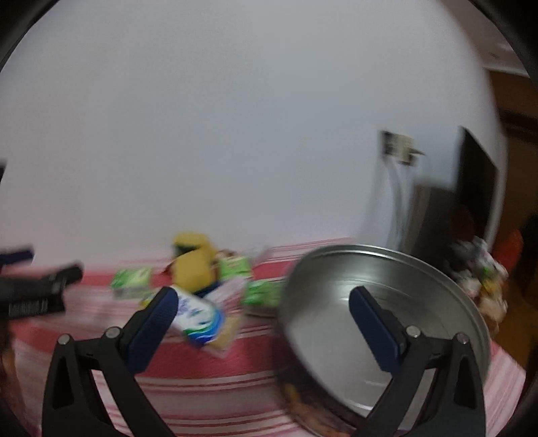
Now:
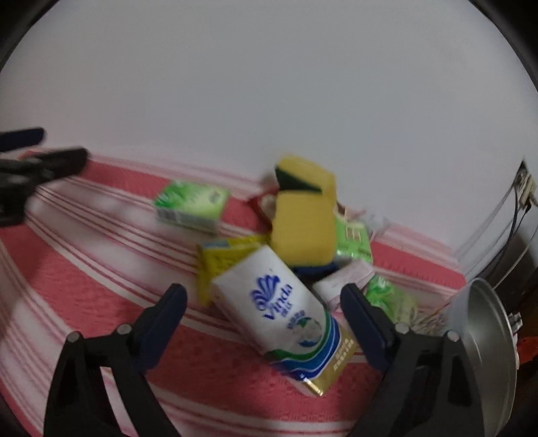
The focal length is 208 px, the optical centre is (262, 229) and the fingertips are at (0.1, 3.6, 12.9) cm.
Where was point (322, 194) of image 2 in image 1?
[200, 249]
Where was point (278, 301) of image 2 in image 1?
[181, 306]
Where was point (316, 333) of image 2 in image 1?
[207, 317]
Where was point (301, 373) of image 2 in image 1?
[204, 338]
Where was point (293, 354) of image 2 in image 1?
[196, 330]
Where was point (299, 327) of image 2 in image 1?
[196, 315]
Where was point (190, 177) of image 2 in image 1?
[127, 267]
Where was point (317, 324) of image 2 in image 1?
[208, 312]
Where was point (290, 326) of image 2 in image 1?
[190, 316]
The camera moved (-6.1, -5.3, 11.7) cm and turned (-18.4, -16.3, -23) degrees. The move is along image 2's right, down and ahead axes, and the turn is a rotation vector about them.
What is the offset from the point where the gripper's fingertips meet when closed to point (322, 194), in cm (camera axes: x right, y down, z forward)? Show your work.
Same point in image 1: (200, 249)
Lens distortion: too large to triangulate
Estimated depth ~ 21.0 cm
Right of the camera ~ 6.3 cm
Down from the camera ~ -3.7 cm
From the fingertips = (right, down, depth) - fingertips = (6.3, -3.7, 21.0) - (0.1, 3.6, 12.9) = (6.2, -7.3, 8.1) cm
Between the fingers? no
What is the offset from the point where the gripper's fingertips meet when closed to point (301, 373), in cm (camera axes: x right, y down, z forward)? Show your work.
Same point in image 1: (204, 338)
Lens distortion: too large to triangulate
Estimated depth ~ 11.0 cm
Right of the camera ~ 2.6 cm
Down from the camera ~ 9.4 cm
From the fingertips = (right, down, depth) - fingertips = (2.6, 9.4, 11.0) - (0.1, 3.6, 12.9) = (2.5, 5.8, -1.9) cm
Between the fingers? no
